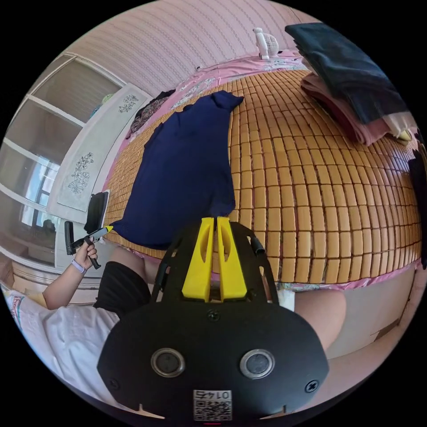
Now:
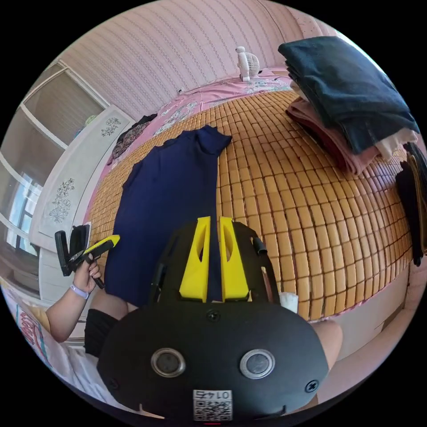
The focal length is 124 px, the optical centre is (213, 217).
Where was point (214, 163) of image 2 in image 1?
[226, 127]
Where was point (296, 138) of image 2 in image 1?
[309, 109]
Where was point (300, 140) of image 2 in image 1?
[312, 111]
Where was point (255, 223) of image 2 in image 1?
[260, 176]
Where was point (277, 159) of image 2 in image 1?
[287, 124]
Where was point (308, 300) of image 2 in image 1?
[309, 258]
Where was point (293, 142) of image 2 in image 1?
[305, 112]
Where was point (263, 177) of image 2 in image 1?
[271, 138]
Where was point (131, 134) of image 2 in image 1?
[149, 108]
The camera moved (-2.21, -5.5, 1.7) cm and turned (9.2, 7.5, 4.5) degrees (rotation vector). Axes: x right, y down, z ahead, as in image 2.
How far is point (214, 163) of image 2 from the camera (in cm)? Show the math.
Match in image 1: (226, 127)
Lens distortion: too large to triangulate
Estimated depth ≈ 30.6 cm
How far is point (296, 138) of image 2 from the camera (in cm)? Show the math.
Match in image 1: (309, 109)
Lens distortion: too large to triangulate
Estimated depth ≈ 24.6 cm
